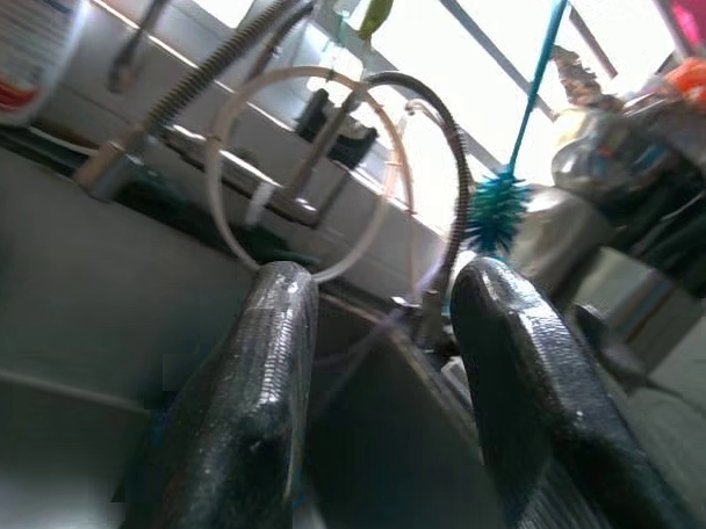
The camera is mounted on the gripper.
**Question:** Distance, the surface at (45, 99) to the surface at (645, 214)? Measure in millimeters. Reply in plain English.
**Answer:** A string stretched from the surface at (45, 99) to the surface at (645, 214) would measure 617 millimetres.

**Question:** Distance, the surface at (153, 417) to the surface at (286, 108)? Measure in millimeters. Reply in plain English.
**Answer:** A string stretched from the surface at (153, 417) to the surface at (286, 108) would measure 382 millimetres.

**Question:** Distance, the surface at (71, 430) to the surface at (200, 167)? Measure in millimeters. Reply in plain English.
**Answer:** A string stretched from the surface at (71, 430) to the surface at (200, 167) would measure 290 millimetres.

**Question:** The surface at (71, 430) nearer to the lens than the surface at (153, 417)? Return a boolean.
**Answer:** true

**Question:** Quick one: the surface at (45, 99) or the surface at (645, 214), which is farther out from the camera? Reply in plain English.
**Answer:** In this photo, of the surface at (645, 214) and the surface at (45, 99), the more distant one is the surface at (645, 214).

